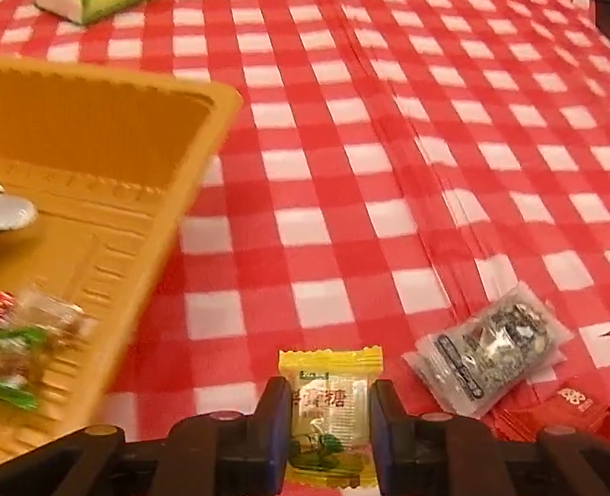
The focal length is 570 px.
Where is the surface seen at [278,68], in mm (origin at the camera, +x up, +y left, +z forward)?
(145, 22, 443)

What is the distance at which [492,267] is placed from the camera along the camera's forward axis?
0.318 m

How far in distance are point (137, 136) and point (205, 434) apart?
0.853ft

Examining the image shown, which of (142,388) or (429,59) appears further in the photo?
(429,59)

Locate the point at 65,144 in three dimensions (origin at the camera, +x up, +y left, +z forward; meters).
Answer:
(0.064, 0.150, 0.328)

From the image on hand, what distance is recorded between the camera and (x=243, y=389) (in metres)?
0.256

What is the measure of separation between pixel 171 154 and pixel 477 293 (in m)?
0.191

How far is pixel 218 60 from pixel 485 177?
23.2 cm

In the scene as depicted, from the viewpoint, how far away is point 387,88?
1.420 ft

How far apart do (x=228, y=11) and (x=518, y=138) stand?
0.961 feet

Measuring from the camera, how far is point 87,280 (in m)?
0.285

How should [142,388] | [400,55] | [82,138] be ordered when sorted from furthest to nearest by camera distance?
1. [400,55]
2. [82,138]
3. [142,388]

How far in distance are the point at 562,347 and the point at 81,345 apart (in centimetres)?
25.3

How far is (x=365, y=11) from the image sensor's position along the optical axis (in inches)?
20.94

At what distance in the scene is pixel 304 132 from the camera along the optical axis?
1.273ft

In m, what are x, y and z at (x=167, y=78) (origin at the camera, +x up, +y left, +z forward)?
(0.095, 0.078, 0.306)

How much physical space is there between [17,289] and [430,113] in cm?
31.4

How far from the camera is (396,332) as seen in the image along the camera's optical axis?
0.936ft

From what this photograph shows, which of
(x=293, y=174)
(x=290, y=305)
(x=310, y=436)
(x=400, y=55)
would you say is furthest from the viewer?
(x=400, y=55)

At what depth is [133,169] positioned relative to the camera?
330 millimetres

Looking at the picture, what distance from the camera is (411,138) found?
0.387 m

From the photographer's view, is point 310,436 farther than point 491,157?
No

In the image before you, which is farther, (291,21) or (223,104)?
(291,21)
